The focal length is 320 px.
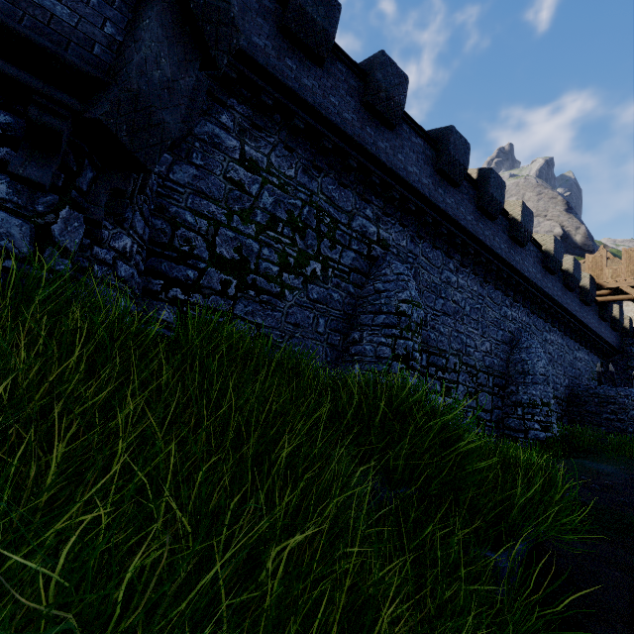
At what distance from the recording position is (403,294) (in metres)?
9.56

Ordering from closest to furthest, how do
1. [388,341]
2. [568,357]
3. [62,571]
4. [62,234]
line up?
[62,571] → [62,234] → [388,341] → [568,357]

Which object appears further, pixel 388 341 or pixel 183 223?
pixel 388 341

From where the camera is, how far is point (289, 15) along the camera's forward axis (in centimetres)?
804

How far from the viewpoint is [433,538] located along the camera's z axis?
9.03 ft

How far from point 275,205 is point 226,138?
1934 mm

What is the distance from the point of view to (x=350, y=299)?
9828mm

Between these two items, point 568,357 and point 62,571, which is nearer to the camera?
point 62,571

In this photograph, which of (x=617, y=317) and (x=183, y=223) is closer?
(x=183, y=223)

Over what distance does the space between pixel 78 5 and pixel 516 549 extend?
747 centimetres

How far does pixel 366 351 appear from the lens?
907 cm

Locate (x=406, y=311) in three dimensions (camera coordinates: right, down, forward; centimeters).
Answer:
(265, -16, 936)

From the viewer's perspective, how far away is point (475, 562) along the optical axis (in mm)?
2912

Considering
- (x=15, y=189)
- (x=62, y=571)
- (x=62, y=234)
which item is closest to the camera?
(x=62, y=571)

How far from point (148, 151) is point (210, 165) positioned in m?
3.74

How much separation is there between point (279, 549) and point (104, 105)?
4.47 m

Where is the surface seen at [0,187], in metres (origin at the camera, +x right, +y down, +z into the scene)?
(-3.35, -1.37, 3.35)

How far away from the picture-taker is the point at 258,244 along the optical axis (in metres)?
8.12

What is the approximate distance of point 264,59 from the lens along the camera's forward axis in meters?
7.96

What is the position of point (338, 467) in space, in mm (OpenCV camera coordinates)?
(150, 1056, 2230)

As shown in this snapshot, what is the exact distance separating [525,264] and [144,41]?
58.6 ft

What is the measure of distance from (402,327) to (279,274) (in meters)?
3.84

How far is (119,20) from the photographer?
12.0ft
